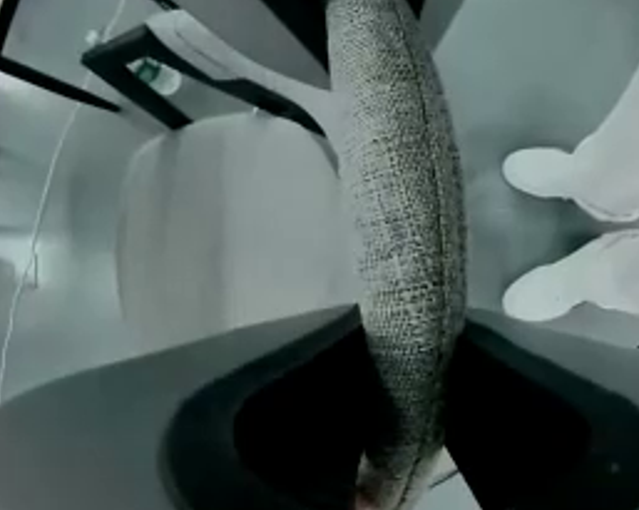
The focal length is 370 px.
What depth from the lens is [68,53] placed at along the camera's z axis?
4.694ft

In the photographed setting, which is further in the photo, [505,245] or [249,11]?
[505,245]

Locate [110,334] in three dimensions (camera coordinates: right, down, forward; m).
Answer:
(-0.730, 0.308, 1.349)

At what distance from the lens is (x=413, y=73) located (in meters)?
0.08

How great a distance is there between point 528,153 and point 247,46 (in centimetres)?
82.1

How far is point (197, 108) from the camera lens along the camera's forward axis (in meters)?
1.18

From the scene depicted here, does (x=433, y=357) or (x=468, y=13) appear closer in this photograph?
(x=433, y=357)

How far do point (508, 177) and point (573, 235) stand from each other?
8.04 inches

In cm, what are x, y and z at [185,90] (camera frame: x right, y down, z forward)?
(-48.1, -53.0, 119.8)

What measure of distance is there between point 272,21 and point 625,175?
679mm

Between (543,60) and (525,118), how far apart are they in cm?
16.8

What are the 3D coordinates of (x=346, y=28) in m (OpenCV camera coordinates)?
(0.005, -0.055, 0.081)

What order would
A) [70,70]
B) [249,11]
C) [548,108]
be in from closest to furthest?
[249,11]
[548,108]
[70,70]

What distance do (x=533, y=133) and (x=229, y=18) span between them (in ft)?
2.94

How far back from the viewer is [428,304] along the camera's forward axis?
8.2cm

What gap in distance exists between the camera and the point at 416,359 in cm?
8.8

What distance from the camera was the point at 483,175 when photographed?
81.9 centimetres

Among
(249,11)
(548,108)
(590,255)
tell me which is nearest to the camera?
(249,11)

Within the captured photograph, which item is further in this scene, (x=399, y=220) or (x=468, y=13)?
(x=468, y=13)

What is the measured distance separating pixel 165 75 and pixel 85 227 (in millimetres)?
681

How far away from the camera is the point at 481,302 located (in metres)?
0.84

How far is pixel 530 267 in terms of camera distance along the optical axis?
0.79 meters

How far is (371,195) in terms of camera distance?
0.09 m
